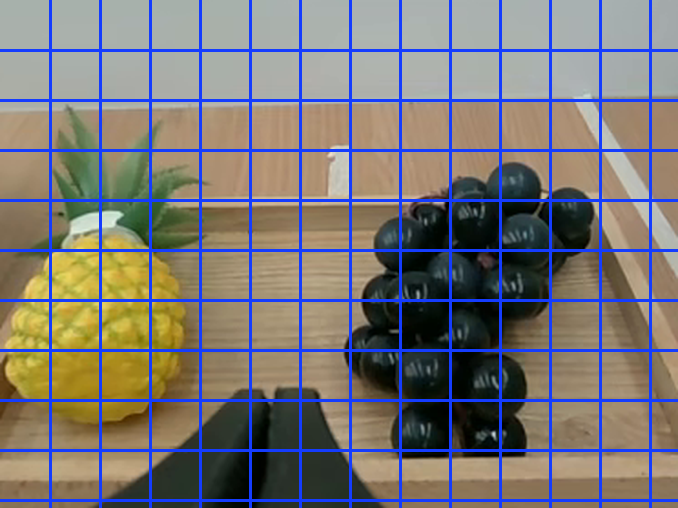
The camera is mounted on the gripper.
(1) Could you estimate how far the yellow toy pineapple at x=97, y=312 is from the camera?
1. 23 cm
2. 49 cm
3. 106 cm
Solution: 1
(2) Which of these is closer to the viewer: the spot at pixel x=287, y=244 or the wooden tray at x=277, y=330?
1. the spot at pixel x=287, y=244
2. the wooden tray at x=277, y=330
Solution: 2
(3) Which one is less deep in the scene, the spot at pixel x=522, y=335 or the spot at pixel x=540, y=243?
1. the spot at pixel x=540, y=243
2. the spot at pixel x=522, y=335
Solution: 1
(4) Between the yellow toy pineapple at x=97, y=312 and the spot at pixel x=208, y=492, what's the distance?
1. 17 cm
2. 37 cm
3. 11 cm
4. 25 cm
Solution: 1
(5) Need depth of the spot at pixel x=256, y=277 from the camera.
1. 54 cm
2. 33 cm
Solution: 2
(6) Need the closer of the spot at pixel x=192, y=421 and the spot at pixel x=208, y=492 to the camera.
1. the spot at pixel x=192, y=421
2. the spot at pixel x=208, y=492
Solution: 2
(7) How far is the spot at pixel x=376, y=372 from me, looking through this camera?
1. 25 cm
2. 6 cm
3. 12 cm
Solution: 1
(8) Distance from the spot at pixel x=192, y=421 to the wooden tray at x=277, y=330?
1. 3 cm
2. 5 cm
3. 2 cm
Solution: 2
